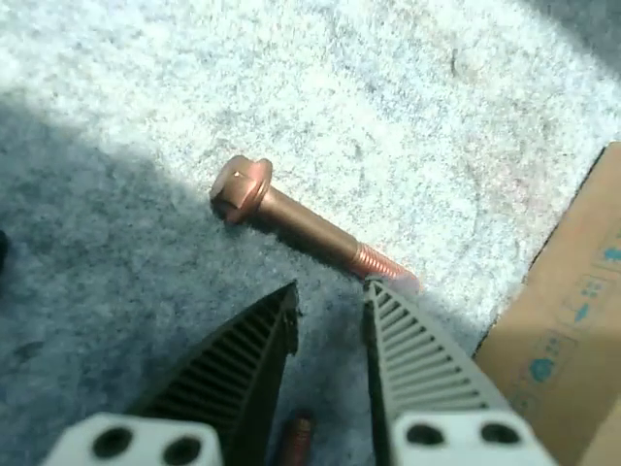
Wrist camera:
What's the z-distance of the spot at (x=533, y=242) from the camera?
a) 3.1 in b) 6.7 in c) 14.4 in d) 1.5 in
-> b
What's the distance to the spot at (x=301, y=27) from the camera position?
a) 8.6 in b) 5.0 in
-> b
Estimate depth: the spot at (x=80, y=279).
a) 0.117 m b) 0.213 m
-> a
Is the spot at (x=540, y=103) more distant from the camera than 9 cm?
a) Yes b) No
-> a
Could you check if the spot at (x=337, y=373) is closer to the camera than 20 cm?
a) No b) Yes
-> b
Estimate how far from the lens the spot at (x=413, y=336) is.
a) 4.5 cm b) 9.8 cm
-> b
